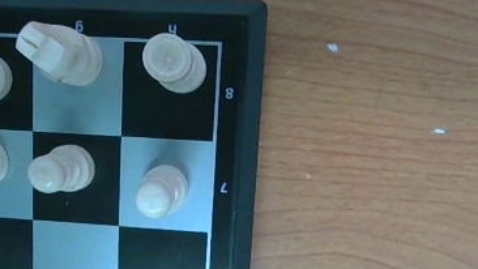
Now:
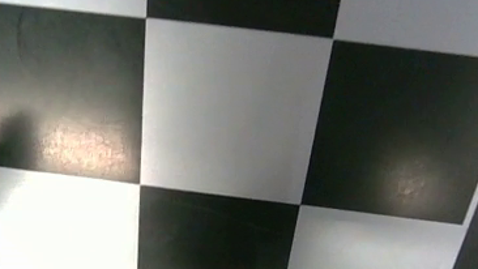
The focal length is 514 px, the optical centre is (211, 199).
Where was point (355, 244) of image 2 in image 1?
out of view
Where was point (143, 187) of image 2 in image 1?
out of view
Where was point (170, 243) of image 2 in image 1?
out of view
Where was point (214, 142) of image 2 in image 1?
out of view
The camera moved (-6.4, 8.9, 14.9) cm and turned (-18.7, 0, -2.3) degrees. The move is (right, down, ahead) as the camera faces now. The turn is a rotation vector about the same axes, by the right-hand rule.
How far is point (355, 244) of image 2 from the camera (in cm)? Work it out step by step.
Same point in image 1: out of view, so can't triangulate
Depth ≈ 10.3 cm
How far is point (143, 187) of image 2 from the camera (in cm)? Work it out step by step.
Same point in image 1: out of view, so can't triangulate
Depth ≈ 10.2 cm
